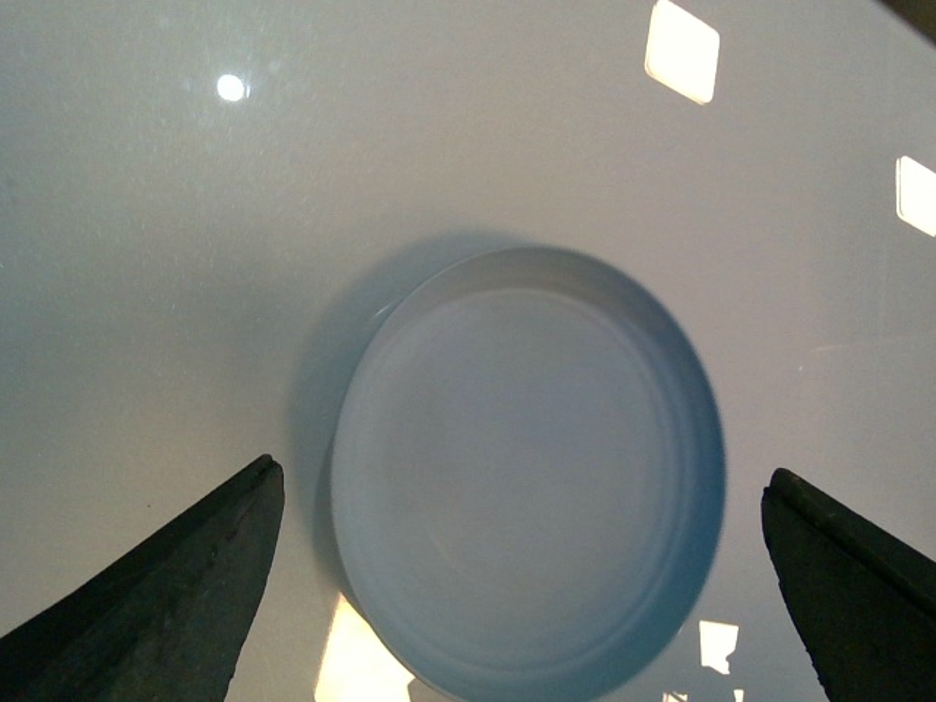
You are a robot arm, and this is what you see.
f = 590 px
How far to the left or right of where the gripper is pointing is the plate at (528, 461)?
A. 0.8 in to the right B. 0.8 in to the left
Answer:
A
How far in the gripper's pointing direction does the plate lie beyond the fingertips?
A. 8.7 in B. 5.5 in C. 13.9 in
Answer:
B
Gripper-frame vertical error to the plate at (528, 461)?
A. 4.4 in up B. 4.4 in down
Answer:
B
